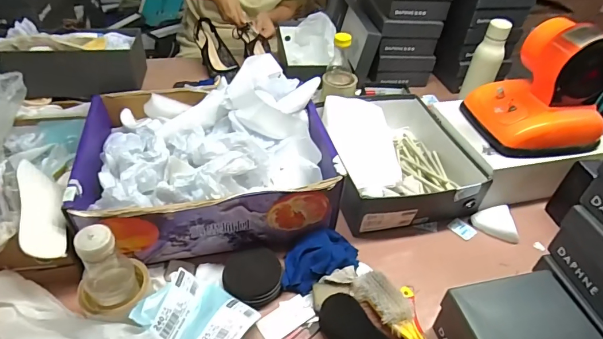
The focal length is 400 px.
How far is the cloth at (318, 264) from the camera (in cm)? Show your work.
Edges: (282, 288), (355, 248)
Actual span: about 13.7 cm
Span in pixels = sqrt((355 - 282)^2 + (288 - 248)^2) = 83 px
Distance = focal length * actual span / span in pixels = 400 * 13.7 / 83 = 66.0 cm
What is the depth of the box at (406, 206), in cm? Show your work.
Edges: (343, 183), (491, 183)
Actual span: about 31.2 cm
Span in pixels = 491 - 343 = 148 px
Distance = focal length * actual span / span in pixels = 400 * 31.2 / 148 = 84.3 cm
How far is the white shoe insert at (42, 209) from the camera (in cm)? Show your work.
Edges: (29, 161), (33, 257)
Actual span: about 13.7 cm
Span in pixels = sqrt((33 - 29)^2 + (257 - 161)^2) = 96 px
Distance = focal length * actual span / span in pixels = 400 * 13.7 / 96 = 57.1 cm
